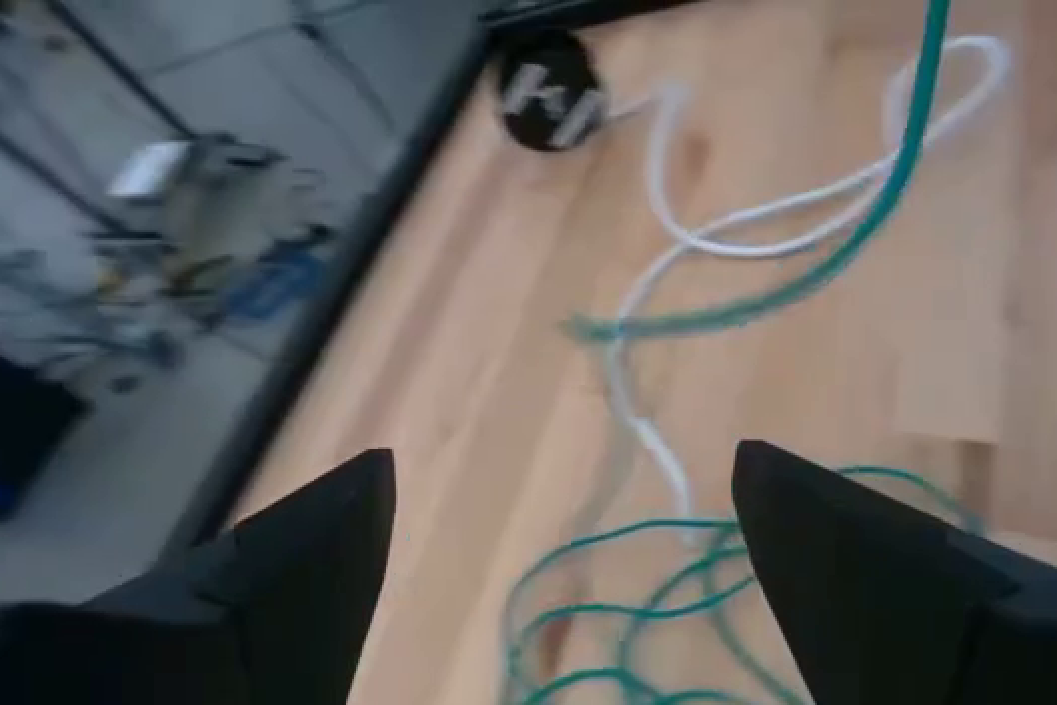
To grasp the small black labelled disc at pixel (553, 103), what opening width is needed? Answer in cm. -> 6.1 cm
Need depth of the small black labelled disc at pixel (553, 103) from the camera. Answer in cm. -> 40.3 cm
